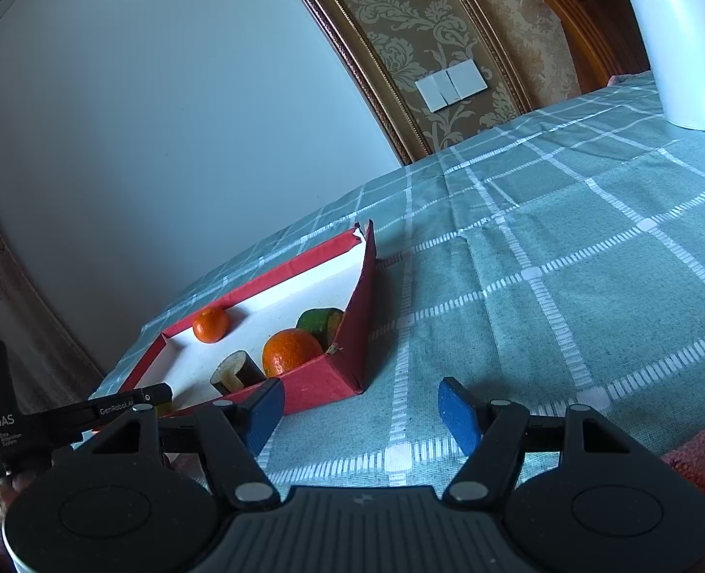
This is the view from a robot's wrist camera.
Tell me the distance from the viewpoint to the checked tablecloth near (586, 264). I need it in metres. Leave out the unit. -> 0.188
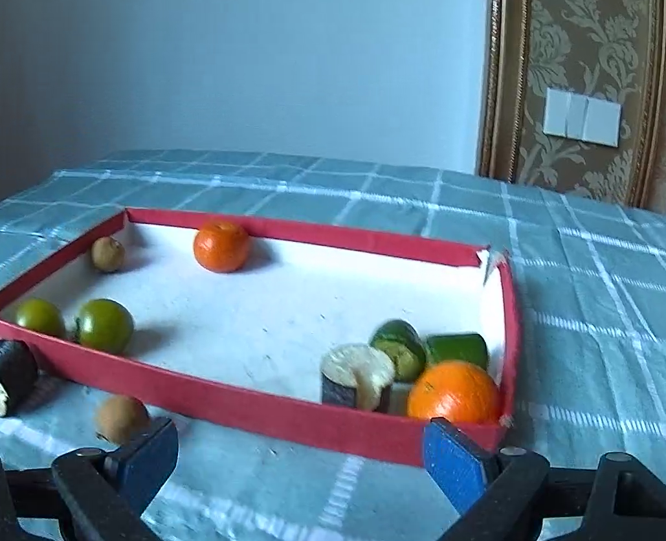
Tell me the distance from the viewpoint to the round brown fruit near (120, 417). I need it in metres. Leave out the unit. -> 0.201
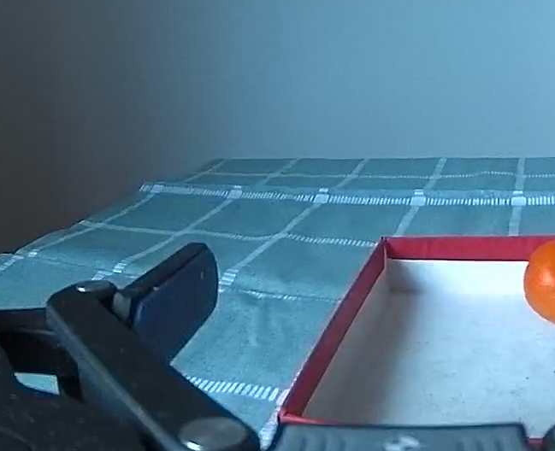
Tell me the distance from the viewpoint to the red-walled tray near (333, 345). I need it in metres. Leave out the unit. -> 0.279
